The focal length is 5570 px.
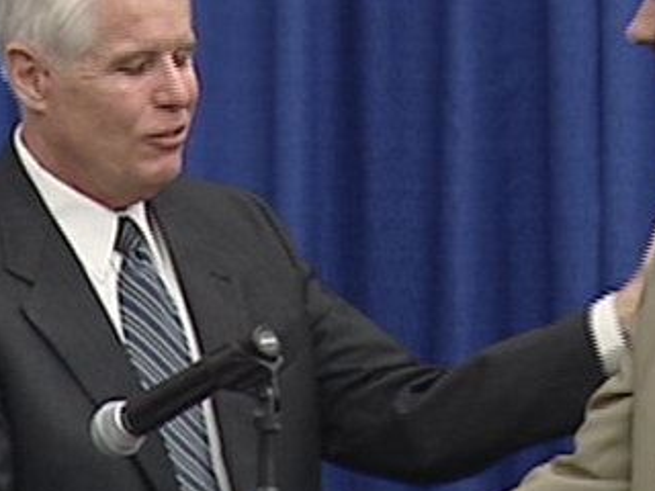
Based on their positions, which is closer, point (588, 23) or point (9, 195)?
point (9, 195)

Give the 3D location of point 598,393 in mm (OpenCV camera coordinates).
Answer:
(322, 176, 6602)

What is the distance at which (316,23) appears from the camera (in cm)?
878

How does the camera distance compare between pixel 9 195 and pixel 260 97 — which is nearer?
pixel 9 195

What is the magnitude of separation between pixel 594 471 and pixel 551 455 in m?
2.28

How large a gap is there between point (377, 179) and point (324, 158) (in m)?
0.09

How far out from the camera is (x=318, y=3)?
879 centimetres

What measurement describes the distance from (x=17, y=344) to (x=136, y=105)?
33 cm

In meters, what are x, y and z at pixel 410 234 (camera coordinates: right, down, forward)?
(0.13, -0.02, 8.78)

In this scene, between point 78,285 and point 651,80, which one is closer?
point 78,285

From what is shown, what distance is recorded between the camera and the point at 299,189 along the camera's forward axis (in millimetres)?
8689

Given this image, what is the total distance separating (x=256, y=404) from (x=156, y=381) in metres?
1.16

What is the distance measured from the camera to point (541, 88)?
876cm

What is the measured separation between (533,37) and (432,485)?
1.11 m

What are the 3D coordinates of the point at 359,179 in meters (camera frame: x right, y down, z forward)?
(0.05, -0.11, 8.83)

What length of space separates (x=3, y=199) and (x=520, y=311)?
218cm

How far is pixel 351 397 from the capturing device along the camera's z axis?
281 inches

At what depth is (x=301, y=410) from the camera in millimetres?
6869

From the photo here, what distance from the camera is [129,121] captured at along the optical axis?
6583 millimetres

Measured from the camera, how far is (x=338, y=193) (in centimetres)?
882

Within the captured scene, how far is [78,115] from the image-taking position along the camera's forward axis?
6607 millimetres
